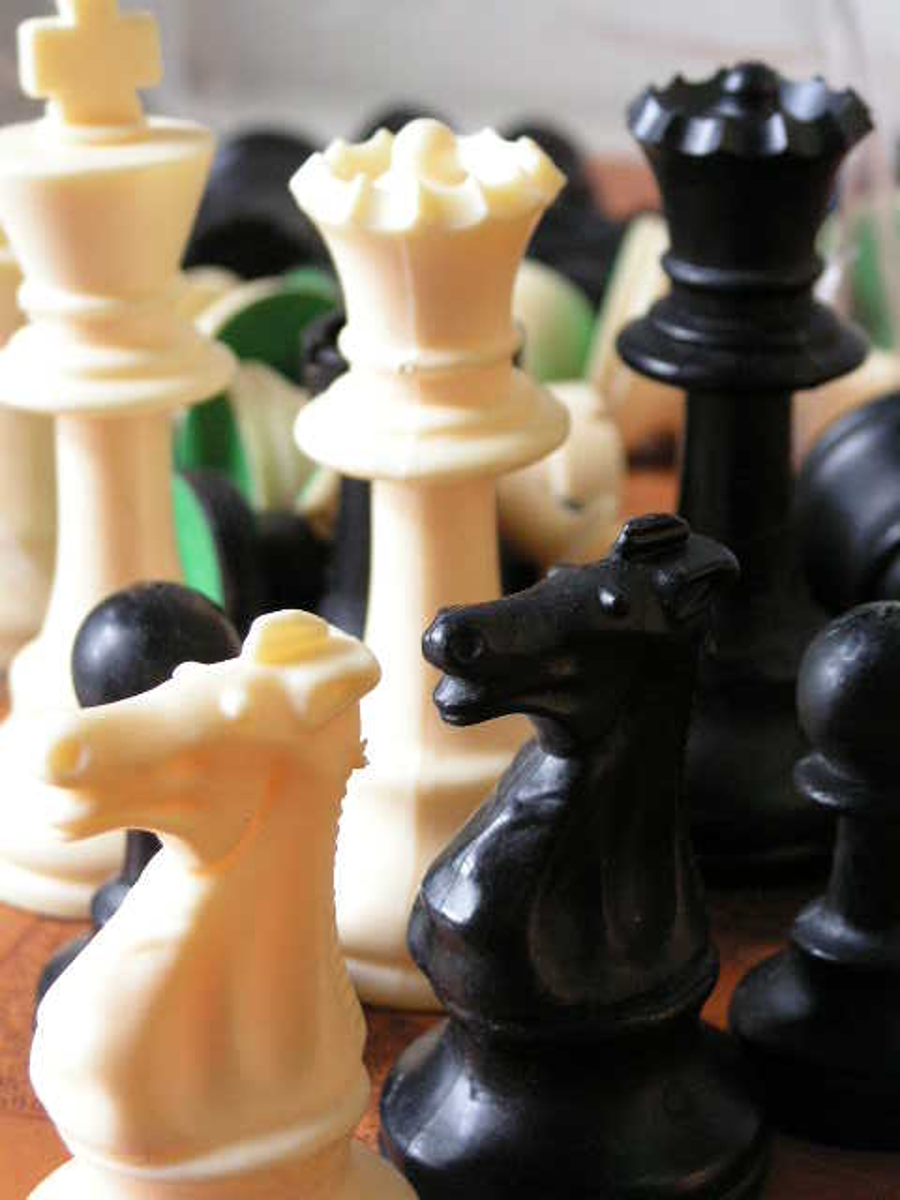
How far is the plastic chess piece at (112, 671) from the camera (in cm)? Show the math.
Endpoints: (204, 596), (37, 1005)
Real size ≈ 3.9 cm
Size in pixels = √((204 − 37)² + (1005 − 596)²) = 442 px
Focal length ≈ 2770 px
Depth = focal length × real size ÷ size in pixels = 2770 × 3.9 ÷ 442 = 24.4 cm
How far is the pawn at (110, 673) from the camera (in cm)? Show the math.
Endpoints: (201, 593), (36, 1003)
Real size ≈ 4.0 cm
Size in pixels = √((201 − 36)² + (1003 − 593)²) = 442 px
Depth = focal length × real size ÷ size in pixels = 2770 × 4.0 ÷ 442 = 25.1 cm
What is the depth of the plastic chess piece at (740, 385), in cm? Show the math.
Endpoints: (746, 61), (730, 873)
Real size ≈ 8.2 cm
Size in pixels = √((746 − 730)² + (873 − 61)²) = 812 px
Depth = focal length × real size ÷ size in pixels = 2770 × 8.2 ÷ 812 = 28.0 cm
